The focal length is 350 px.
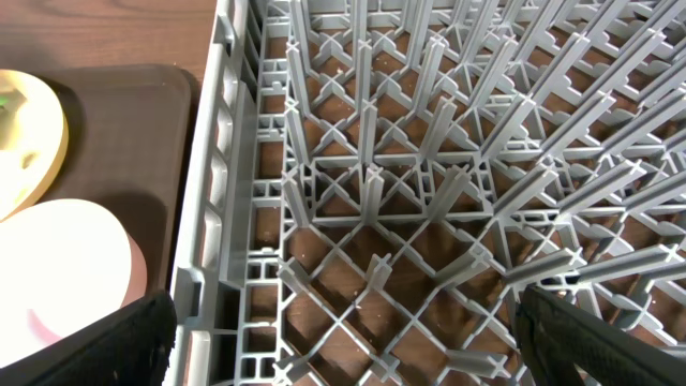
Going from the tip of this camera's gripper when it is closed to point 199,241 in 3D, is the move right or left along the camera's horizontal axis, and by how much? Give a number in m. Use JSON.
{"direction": "left", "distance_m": 0.079}

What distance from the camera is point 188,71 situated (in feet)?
1.191

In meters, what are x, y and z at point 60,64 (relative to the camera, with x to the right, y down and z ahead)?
(-0.300, -0.136, 0.371)

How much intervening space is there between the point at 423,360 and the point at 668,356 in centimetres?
21.6

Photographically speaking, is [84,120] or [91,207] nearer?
[91,207]

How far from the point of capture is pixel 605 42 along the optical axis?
344 mm

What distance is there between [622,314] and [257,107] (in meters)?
0.339

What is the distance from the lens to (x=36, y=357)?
0.060 meters

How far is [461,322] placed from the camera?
10.28 inches

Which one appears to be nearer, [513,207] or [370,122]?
[370,122]

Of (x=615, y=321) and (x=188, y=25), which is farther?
(x=188, y=25)

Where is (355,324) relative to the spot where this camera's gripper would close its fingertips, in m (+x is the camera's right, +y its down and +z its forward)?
(0.012, 0.066, 0.170)

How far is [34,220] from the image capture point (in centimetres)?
25.1

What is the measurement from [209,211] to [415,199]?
0.160 metres

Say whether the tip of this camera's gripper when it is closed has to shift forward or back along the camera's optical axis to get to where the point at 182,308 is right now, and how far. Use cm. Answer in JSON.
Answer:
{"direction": "forward", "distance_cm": 9.0}

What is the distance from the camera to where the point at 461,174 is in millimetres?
209

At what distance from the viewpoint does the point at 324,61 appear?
1.162 feet

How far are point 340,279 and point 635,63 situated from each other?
29.1 centimetres

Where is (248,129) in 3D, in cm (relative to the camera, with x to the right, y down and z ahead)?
(-7.7, -5.2, 29.3)

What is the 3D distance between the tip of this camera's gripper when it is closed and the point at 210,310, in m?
0.139

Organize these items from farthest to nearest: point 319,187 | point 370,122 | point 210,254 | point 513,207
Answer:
point 319,187 > point 513,207 > point 370,122 > point 210,254

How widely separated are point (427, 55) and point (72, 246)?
1.012 feet

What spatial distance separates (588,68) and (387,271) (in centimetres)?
30.7

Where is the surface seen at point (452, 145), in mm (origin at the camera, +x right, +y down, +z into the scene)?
(101, -41, 312)

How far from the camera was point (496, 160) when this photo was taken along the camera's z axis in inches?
11.78

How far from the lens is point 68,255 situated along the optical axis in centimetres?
26.8

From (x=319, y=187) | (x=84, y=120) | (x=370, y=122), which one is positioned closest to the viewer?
(x=370, y=122)
